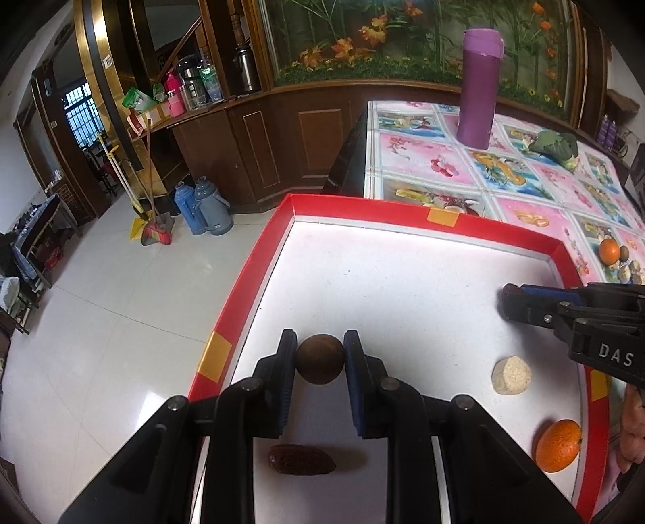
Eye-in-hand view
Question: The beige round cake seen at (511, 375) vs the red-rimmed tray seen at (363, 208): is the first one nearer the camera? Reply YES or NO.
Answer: YES

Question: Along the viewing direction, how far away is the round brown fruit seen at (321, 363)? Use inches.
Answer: The depth is 4.3 inches.

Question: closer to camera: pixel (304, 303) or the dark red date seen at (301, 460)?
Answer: I'd say the dark red date seen at (301, 460).

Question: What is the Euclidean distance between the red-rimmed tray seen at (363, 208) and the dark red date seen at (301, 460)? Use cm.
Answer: Roughly 17.4 centimetres.

